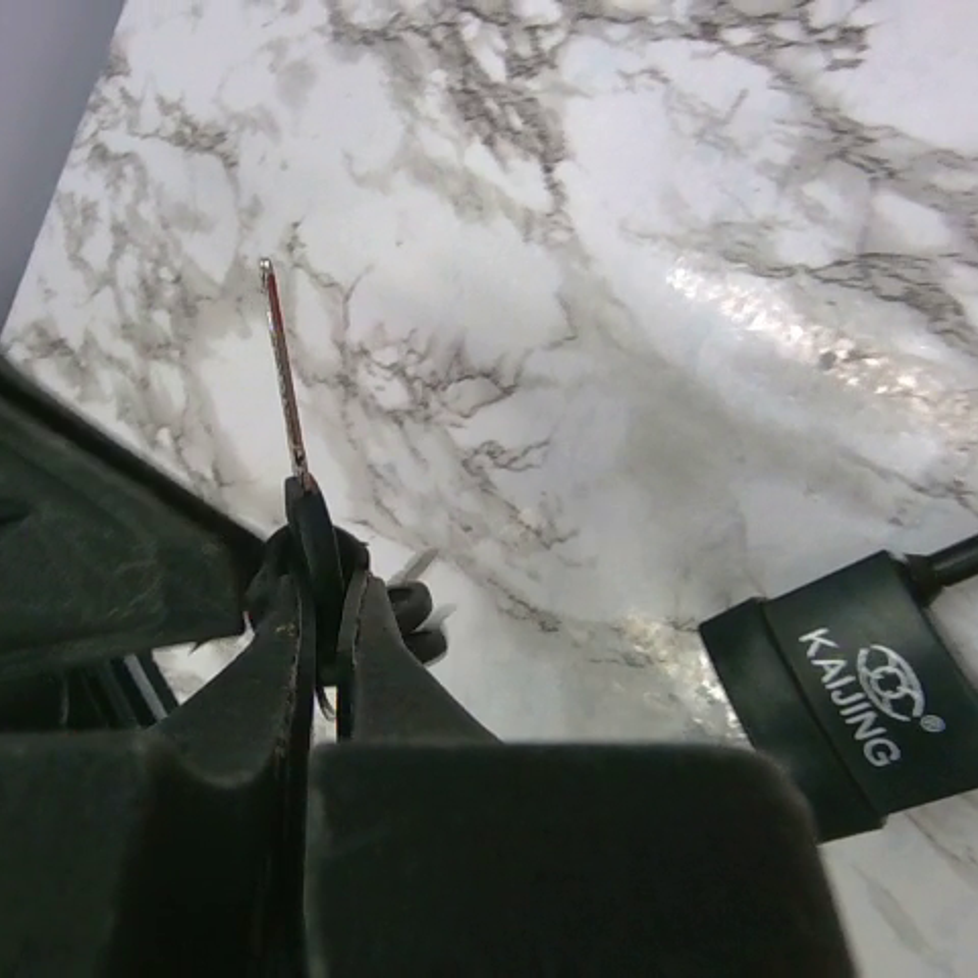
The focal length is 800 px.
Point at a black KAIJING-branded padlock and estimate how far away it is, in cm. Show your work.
Pixel: (840, 673)
Opposite edges: (854, 564), (939, 798)
Size in pixels = √((939 - 854)² + (798 - 564)²) = 249 px
True size ≈ 5.2 cm
Distance from the camera = focal length · true size / size in pixels = 800 · 5.2 / 249 = 16.7 cm
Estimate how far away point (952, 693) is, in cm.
16.7
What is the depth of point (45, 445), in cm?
11.9
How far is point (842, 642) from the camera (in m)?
0.182
